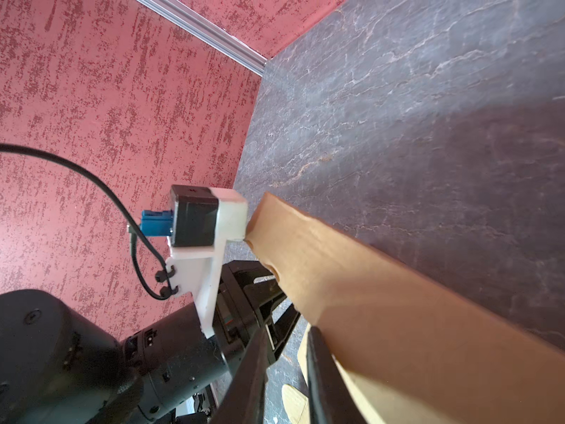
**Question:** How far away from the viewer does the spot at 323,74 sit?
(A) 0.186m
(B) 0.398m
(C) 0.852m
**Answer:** (B)

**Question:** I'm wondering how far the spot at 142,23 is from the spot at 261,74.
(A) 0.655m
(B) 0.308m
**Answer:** (B)

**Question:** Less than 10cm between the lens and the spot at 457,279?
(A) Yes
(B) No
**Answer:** (B)

